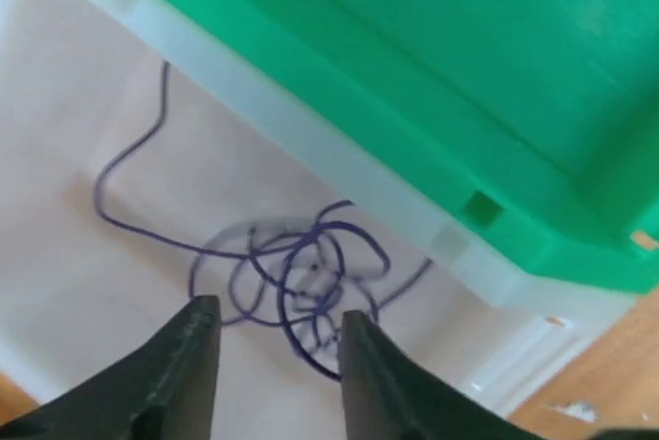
am I lined up on the white plastic bin at column 47, row 287 to within 5 cm
A: No B: Yes
Answer:
A
Would the hand remain short of the green plastic bin at column 584, row 44 following a 4 cm forward move along its axis?
A: No B: Yes
Answer:
B
What's the approach-axis offset to the white plastic bin at column 47, row 287 from the fingertips?
A: 7.0 cm B: 12.9 cm C: 23.6 cm D: 3.8 cm
Answer:
D
